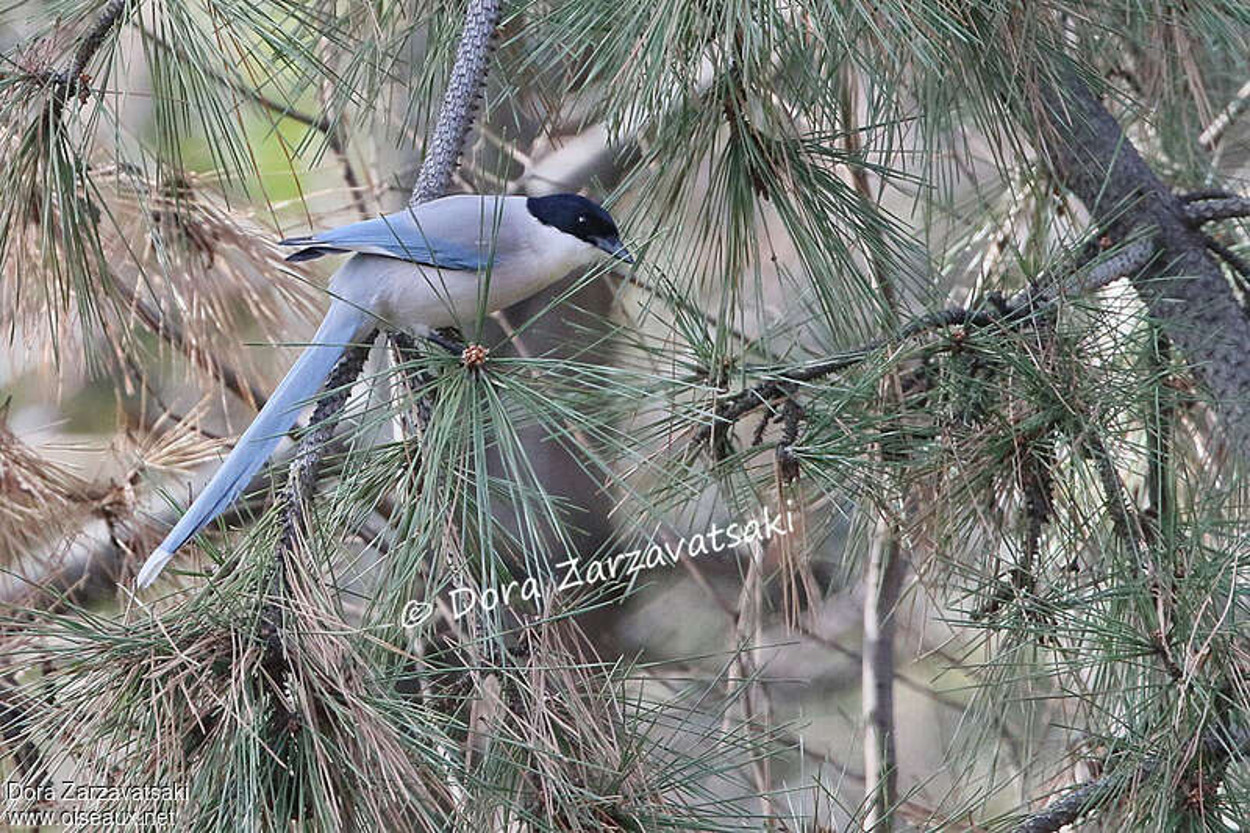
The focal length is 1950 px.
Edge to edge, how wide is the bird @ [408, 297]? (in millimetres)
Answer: about 73 millimetres
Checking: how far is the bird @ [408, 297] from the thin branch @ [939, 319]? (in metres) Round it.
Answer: about 0.26 metres
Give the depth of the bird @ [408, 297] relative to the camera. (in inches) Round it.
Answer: about 37 inches
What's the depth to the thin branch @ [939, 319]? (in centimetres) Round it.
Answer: about 97 centimetres
